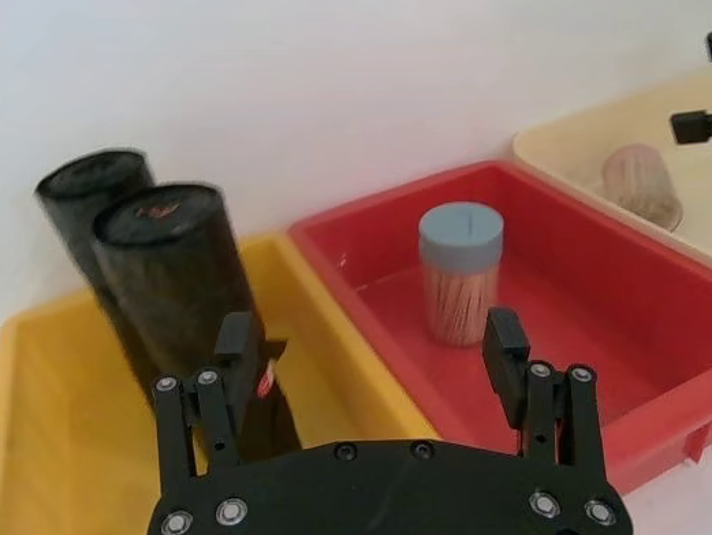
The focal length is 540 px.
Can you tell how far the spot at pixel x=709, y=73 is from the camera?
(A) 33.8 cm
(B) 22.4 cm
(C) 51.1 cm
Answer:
(C) 51.1 cm
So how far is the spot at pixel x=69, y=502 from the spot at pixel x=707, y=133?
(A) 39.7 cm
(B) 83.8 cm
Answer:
(A) 39.7 cm
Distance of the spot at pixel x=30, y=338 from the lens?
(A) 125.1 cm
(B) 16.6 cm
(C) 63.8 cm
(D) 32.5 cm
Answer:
(D) 32.5 cm
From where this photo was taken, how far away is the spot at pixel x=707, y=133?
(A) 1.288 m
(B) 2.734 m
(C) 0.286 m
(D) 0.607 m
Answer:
(C) 0.286 m
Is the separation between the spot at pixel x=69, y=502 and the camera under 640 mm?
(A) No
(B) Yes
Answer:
(B) Yes
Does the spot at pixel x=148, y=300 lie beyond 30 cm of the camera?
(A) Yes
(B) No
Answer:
(B) No
